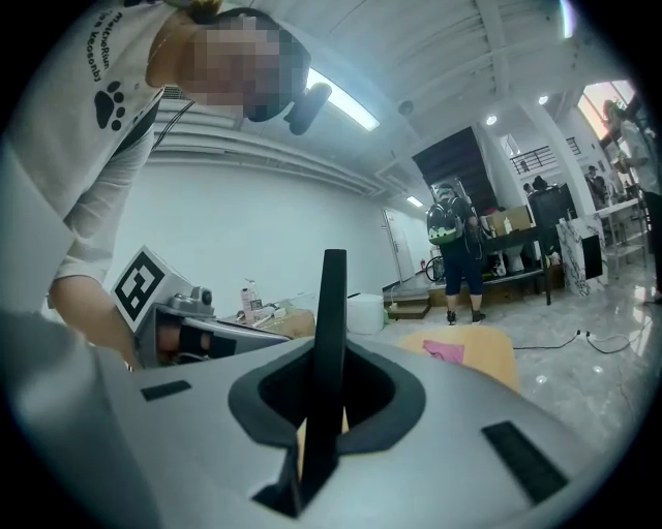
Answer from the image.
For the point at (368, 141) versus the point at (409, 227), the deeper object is the point at (409, 227).
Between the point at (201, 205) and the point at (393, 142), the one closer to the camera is the point at (201, 205).
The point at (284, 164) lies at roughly 205 cm from the camera.
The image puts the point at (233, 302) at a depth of 143 cm.
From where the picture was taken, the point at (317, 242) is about 226 cm away.
